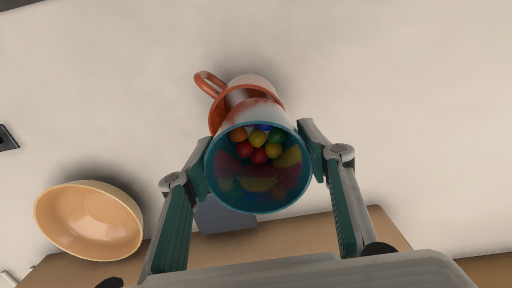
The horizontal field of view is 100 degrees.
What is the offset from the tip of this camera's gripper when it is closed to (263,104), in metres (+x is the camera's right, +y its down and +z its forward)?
(0.006, -0.037, 0.006)

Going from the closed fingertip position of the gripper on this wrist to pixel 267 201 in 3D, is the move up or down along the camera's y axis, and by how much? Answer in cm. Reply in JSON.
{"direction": "down", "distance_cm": 4.2}

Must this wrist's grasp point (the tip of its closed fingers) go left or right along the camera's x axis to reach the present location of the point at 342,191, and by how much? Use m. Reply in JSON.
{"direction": "right", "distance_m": 0.036}

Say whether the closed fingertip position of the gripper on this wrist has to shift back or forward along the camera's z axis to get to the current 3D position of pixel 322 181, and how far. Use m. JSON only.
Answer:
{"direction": "back", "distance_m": 0.036}

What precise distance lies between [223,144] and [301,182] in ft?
0.266

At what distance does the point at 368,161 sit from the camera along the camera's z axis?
37.7cm

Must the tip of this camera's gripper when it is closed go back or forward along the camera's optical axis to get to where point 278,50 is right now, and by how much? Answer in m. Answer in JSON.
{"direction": "forward", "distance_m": 0.128}

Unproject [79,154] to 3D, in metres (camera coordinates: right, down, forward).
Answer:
(-0.303, 0.018, 0.372)

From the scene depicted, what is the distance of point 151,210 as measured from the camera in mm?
426

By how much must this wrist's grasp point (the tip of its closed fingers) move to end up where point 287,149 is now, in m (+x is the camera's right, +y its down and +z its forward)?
(0.030, 0.001, 0.037)

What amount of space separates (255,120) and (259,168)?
9.0 centimetres

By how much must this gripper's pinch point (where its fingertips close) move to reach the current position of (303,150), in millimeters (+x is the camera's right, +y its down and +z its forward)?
(34, 1, -13)

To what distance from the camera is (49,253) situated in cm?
48.0

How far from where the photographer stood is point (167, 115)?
34.2 cm

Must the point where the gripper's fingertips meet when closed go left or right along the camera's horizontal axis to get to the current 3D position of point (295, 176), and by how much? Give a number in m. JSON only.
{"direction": "right", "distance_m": 0.031}

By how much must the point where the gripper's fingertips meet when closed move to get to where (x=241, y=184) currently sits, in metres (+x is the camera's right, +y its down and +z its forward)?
(-0.013, 0.031, 0.016)

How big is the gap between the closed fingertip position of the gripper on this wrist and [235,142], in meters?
0.053

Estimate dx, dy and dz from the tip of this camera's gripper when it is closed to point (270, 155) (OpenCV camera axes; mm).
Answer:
(13, 7, 37)

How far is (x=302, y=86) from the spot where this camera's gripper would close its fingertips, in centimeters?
18.7

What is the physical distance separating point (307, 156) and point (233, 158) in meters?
0.085
